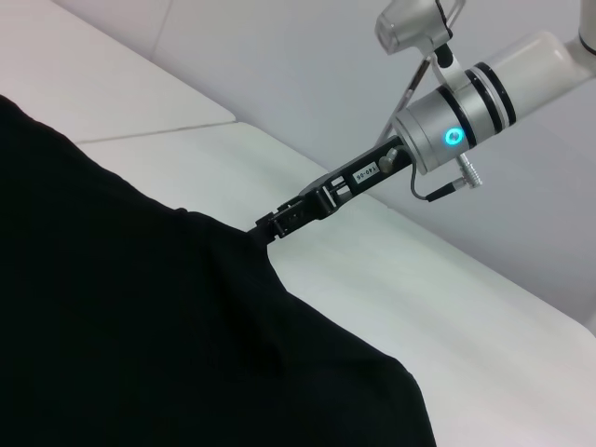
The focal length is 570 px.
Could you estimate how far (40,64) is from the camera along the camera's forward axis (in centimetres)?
65.9

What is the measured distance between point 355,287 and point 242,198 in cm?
15.6

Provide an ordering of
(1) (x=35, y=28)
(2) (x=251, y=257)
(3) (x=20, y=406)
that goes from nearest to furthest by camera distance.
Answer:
1. (3) (x=20, y=406)
2. (2) (x=251, y=257)
3. (1) (x=35, y=28)

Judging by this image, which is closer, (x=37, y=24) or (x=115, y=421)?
(x=115, y=421)

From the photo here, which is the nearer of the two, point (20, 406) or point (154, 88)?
point (20, 406)

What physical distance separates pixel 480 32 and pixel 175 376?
0.628 meters

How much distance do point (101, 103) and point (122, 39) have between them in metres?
0.313

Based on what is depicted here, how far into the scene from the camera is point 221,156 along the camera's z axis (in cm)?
69.1

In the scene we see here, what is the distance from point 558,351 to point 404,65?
41.9 cm

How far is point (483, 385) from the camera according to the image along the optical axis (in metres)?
0.501

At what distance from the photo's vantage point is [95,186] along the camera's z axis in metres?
0.471

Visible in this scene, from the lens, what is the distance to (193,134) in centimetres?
71.3

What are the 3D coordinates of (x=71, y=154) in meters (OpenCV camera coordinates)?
(-0.192, -0.063, 0.497)

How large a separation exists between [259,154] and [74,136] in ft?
0.913

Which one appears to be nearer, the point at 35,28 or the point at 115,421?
the point at 115,421

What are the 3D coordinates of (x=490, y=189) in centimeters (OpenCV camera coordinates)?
(27.5, -5.2, 79.0)

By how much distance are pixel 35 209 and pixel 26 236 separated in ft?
0.114

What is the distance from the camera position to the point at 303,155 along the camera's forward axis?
0.860 metres

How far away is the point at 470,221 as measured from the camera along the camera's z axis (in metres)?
0.809

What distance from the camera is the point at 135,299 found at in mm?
372

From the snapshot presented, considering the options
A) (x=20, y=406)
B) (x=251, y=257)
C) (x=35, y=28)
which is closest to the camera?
(x=20, y=406)

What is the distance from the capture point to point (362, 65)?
0.810m

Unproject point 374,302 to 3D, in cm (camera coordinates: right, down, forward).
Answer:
(7.9, 7.2, 54.3)
